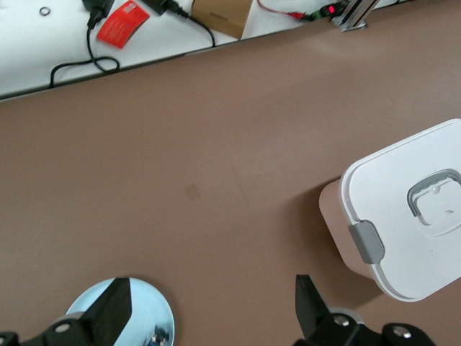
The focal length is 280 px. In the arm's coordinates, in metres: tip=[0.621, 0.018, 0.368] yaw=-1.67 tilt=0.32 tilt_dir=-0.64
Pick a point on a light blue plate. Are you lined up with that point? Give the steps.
Light blue plate: pixel (151, 308)
Where the gripper would land: (195, 245)
Offset right in the picture: about -0.077 m
Offset up in the picture: about -0.108 m
Picture right, in the arm's axes = (cos(yaw), sin(yaw)) = (cos(-1.67), sin(-1.67)) = (-0.099, -0.995)
Picture up, in the arm's axes = (-sin(yaw), cos(yaw)) = (0.995, -0.099)
Move = offset right * picture right + offset up * picture up = -0.077 * (-0.099, -0.995) + (-0.108) * (0.995, -0.099) = (-0.100, 0.087) m
Goal = tip + move = (0.621, 0.018) + (-0.100, 0.087) = (0.521, 0.105) m
Length of the move = sqrt((-0.100)^2 + 0.087^2) = 0.133 m
Lined up (within 0.02 m)? 0.133 >= 0.02, so no
